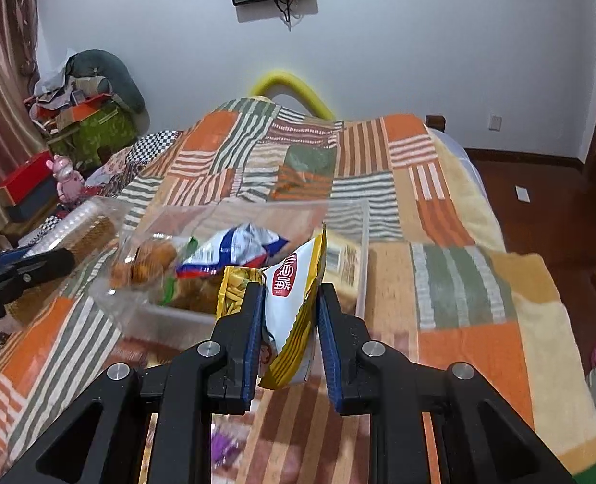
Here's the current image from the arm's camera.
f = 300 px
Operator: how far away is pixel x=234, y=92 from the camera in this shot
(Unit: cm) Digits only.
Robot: 146.3
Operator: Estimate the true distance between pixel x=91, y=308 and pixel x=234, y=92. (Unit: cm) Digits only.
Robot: 146.2
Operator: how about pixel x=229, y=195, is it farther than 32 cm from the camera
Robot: Yes
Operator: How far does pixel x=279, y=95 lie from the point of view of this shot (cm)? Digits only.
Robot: 144.1
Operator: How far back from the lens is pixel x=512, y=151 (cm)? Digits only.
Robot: 144.6
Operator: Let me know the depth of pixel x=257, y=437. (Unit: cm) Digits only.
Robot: 18.7
